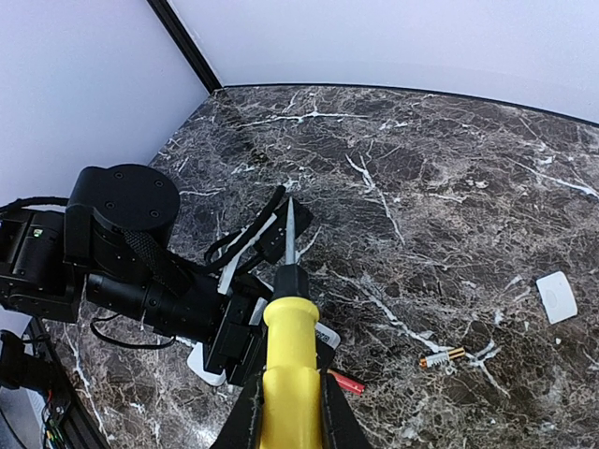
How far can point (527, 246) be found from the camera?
10.95 inches

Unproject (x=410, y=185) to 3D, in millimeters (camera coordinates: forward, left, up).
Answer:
(380, -150, 49)

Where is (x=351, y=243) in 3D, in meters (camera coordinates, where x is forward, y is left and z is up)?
(0.368, -0.071, -0.022)

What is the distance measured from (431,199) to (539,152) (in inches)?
6.85

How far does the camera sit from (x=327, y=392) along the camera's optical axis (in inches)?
2.95

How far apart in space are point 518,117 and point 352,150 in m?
0.262

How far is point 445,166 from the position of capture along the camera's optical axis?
37.5 cm

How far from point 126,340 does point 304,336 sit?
427mm

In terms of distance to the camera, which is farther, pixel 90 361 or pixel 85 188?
pixel 90 361

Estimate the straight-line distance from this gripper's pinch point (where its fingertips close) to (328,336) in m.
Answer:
0.215

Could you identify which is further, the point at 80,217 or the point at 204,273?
the point at 204,273

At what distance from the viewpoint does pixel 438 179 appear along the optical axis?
0.369m

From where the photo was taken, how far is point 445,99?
0.441 meters

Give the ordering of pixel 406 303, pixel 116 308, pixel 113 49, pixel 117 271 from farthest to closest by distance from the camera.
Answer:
pixel 113 49 > pixel 406 303 > pixel 116 308 > pixel 117 271

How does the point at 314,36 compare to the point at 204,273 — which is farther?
the point at 314,36

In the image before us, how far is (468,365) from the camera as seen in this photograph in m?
0.245

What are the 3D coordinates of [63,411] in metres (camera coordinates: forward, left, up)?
(0.366, 0.367, -0.300)

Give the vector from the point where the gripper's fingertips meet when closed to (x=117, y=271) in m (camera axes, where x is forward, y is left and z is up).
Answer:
(0.093, 0.113, 0.022)

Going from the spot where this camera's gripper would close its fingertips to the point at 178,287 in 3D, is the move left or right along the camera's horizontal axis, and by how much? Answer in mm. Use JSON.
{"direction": "left", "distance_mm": 81}

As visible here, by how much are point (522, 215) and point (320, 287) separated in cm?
24.9

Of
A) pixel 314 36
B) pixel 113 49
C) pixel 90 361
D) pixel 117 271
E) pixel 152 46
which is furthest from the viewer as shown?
pixel 152 46

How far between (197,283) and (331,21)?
1.591 ft

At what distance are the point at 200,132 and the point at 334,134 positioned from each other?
0.320m

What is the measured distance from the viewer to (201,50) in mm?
717

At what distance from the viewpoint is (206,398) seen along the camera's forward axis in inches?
12.66

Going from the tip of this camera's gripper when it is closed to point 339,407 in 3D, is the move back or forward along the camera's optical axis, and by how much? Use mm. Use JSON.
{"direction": "back", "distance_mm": 25}

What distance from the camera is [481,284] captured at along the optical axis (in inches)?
11.04
